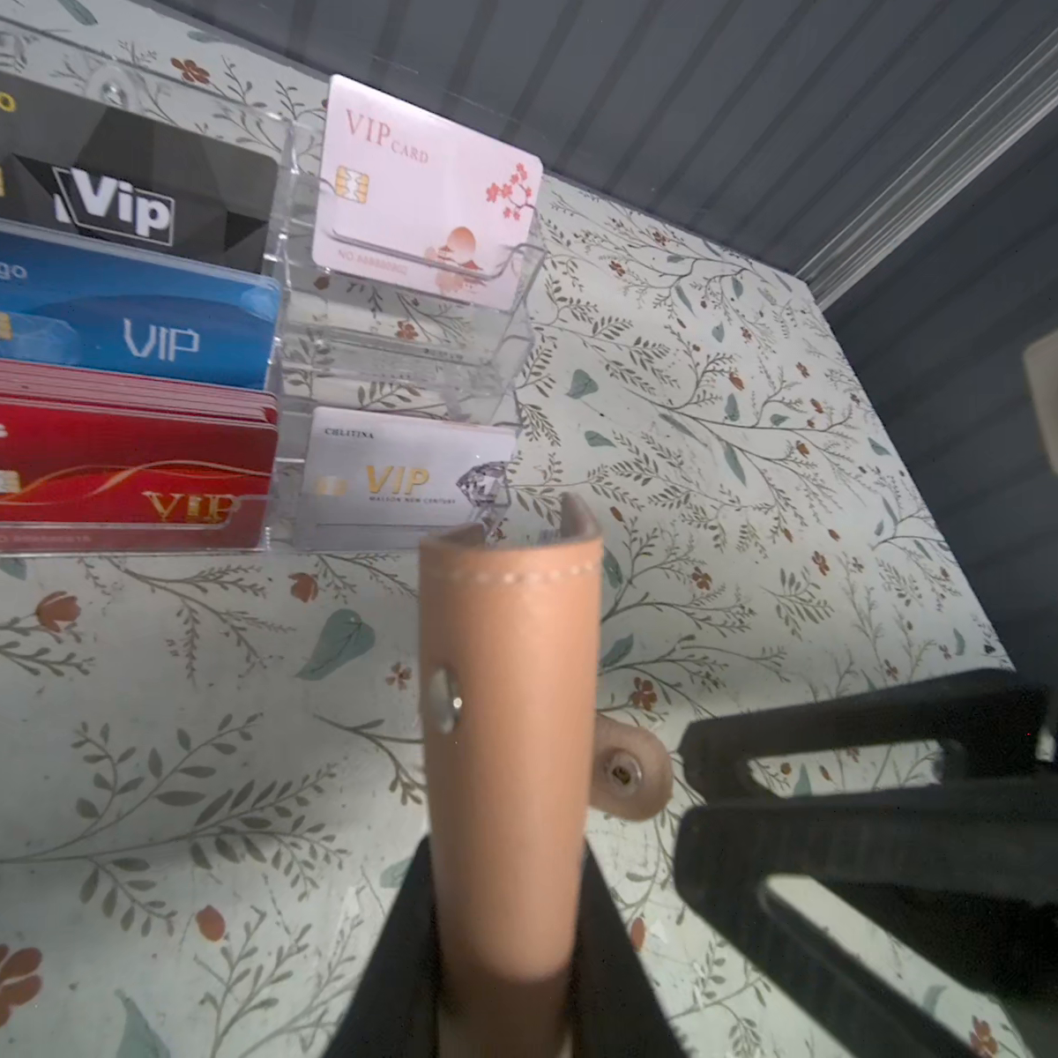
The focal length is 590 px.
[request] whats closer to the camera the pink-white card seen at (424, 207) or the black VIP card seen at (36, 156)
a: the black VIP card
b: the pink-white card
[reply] a
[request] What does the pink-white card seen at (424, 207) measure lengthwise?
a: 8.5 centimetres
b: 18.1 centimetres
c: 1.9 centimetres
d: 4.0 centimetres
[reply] a
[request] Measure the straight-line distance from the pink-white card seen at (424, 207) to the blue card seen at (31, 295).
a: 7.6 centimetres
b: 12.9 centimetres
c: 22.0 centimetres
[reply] b
